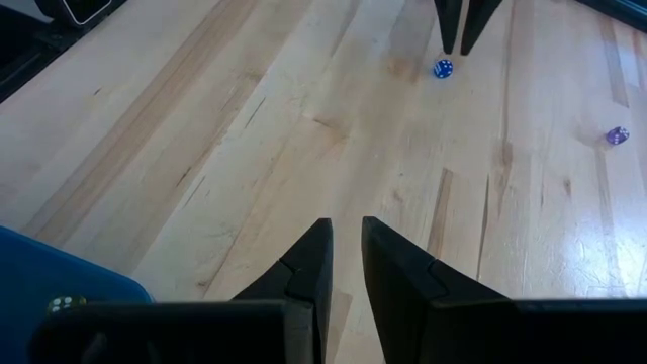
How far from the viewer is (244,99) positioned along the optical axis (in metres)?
0.273

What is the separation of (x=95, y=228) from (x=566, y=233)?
369 millimetres

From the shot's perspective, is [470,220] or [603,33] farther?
[603,33]

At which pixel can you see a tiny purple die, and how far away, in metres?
[617,134], 0.358 metres

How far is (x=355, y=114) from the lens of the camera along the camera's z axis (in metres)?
0.294

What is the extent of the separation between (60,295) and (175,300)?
2.43 inches

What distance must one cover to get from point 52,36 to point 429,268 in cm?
32.4

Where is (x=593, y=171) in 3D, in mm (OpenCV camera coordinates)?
(280, -9, 333)

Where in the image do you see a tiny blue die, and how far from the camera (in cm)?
(443, 69), 34.2 cm

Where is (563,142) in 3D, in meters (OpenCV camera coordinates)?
(0.256, -0.041, 0.344)

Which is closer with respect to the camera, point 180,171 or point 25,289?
point 25,289

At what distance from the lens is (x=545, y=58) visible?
40.7 centimetres

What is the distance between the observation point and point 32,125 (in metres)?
0.222

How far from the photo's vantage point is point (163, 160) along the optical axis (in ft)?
0.765

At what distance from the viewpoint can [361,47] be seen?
0.337 metres

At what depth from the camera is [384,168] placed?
275mm

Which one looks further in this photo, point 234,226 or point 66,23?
point 66,23

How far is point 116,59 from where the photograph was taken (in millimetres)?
262

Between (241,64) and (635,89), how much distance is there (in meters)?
0.498
